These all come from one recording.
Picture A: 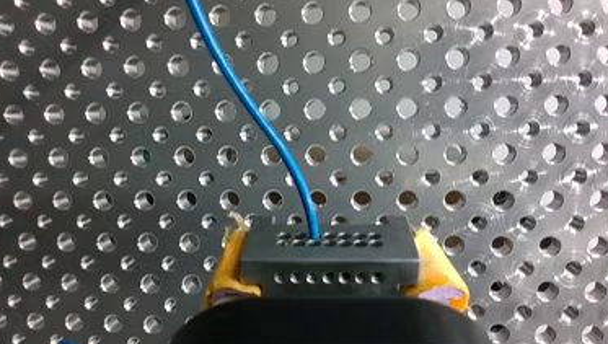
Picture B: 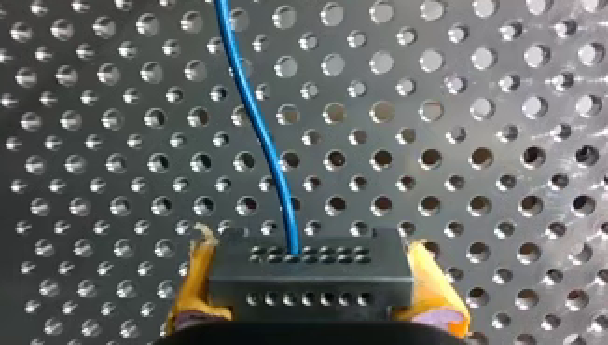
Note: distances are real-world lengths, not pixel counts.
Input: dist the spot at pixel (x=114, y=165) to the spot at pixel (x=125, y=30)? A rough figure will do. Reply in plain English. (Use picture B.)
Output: Around 6 cm, point to point.
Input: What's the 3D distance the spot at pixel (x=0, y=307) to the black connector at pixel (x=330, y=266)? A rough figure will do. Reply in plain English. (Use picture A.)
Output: Roughly 21 cm.
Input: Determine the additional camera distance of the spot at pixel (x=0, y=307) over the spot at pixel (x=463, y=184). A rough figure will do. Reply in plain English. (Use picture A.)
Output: 4 cm more distance.
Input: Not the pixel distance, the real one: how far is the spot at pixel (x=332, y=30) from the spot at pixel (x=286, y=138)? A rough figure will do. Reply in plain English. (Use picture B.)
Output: That's roughly 5 cm.
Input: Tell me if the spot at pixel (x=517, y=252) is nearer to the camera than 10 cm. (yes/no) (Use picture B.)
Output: no
